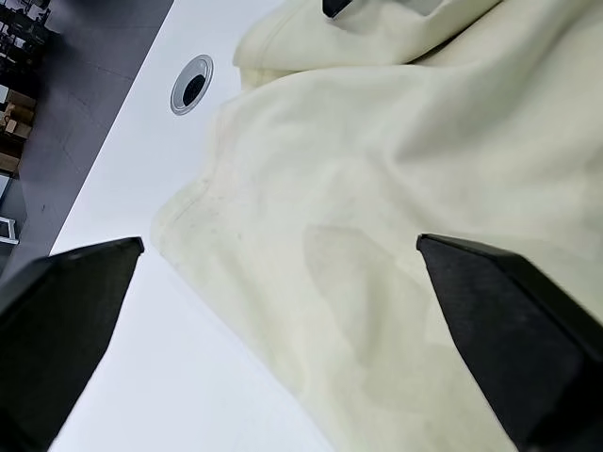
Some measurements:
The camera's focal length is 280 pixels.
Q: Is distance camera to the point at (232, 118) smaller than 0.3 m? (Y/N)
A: Y
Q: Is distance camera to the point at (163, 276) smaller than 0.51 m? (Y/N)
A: Y
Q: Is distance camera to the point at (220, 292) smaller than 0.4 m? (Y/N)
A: Y
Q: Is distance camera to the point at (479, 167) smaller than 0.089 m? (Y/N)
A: N
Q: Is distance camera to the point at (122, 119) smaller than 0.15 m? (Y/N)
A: N
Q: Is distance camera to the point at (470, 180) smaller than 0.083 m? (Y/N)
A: N
